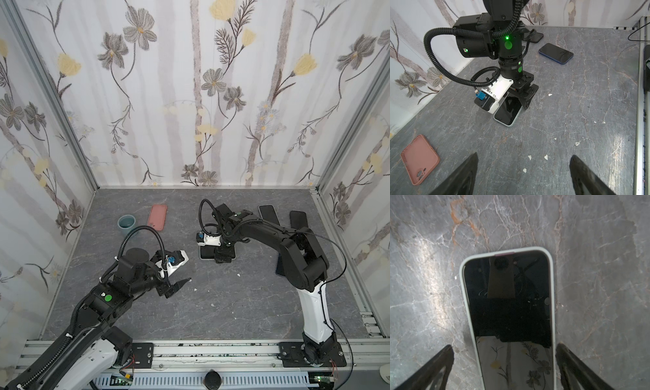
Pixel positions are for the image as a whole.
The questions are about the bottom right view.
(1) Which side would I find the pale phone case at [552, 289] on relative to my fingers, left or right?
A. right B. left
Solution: A
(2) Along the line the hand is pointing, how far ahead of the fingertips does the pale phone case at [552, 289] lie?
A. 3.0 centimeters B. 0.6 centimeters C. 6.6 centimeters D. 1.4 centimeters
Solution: A
